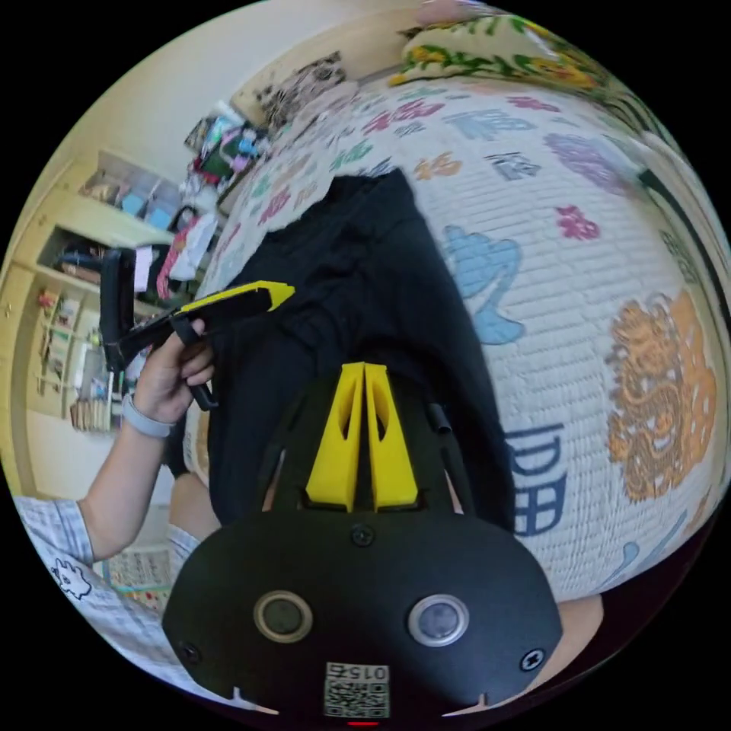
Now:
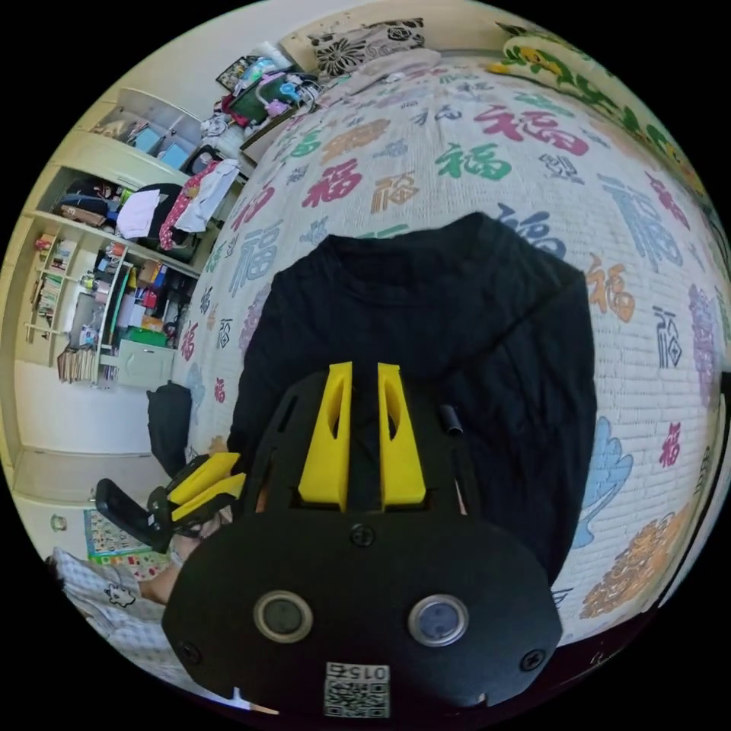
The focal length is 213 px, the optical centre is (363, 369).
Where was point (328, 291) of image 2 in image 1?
[267, 258]
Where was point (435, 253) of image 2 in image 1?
[319, 210]
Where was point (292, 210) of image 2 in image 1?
[251, 230]
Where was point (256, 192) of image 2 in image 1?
[229, 231]
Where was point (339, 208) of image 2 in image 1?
[276, 217]
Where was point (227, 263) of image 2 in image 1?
[212, 282]
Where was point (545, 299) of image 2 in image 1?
[375, 194]
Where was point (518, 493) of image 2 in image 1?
[382, 295]
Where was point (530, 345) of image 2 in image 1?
[367, 217]
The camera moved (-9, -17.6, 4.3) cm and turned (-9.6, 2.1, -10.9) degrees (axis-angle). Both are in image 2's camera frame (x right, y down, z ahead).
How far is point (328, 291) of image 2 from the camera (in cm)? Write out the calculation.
Same point in image 1: (267, 258)
Lens distortion: too large to triangulate
Estimated depth ~ 22.5 cm
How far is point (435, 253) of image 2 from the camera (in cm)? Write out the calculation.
Same point in image 1: (319, 210)
Lens distortion: too large to triangulate
Estimated depth ~ 17.3 cm
